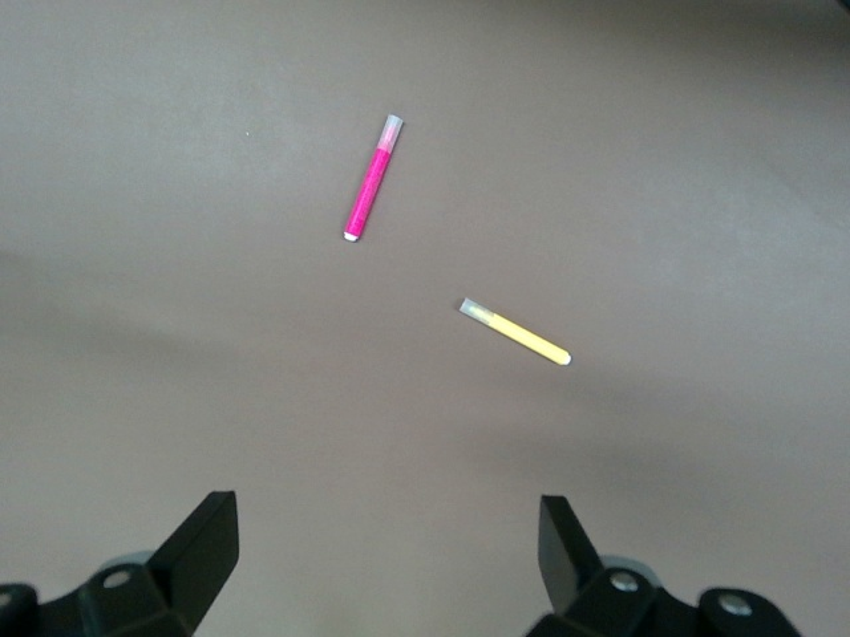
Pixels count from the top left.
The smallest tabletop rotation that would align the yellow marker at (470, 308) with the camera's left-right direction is 28°.
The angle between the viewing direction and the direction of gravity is 9°.
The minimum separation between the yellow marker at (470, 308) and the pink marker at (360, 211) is 13.0 cm.
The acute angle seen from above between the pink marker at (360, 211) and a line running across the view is 68°.
